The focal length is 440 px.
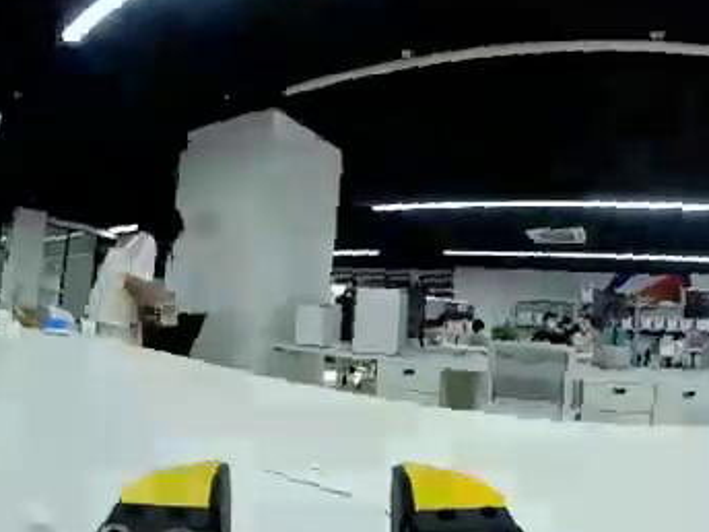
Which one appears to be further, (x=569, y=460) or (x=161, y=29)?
(x=161, y=29)

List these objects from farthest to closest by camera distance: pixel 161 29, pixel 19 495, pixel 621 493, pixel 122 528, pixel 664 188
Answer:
pixel 664 188
pixel 161 29
pixel 621 493
pixel 19 495
pixel 122 528

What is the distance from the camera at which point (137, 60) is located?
100.66 inches

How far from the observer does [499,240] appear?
488.8 centimetres

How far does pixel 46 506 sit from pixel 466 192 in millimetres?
4796

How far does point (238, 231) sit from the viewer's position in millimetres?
2921

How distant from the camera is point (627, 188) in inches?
162.57

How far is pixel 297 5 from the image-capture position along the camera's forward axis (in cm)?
221.7

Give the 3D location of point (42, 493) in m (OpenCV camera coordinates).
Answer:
(-0.318, 0.238, 0.319)

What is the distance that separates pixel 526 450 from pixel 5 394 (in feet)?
3.510

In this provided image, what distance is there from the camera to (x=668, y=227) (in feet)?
14.349

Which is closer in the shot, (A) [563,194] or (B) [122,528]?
(B) [122,528]

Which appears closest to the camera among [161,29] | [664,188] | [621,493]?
[621,493]

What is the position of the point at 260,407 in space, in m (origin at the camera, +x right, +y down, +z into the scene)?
(-0.220, 0.339, 0.988)

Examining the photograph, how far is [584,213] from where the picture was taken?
4.686 meters

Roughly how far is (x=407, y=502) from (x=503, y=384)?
2.152m

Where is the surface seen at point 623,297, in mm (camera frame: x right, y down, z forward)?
(3104, 335, 4317)

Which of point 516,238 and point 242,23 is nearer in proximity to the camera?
point 242,23

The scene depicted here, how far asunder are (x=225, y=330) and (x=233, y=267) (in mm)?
439

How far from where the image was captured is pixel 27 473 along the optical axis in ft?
1.185

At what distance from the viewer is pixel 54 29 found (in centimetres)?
208.7

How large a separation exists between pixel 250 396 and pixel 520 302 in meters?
4.364

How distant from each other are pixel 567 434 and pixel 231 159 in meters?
2.949
